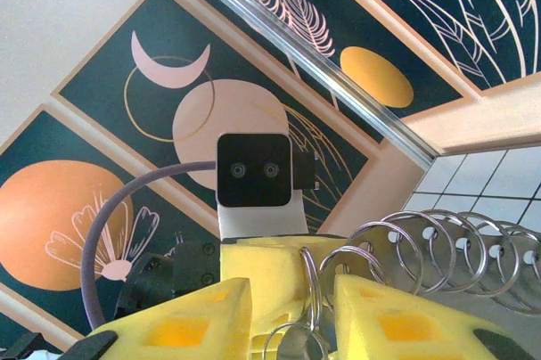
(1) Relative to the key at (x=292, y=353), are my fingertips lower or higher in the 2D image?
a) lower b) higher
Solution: b) higher
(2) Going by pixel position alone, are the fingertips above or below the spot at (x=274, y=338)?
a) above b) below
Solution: a) above
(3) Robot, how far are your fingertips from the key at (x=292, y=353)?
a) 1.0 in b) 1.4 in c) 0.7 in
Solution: b) 1.4 in
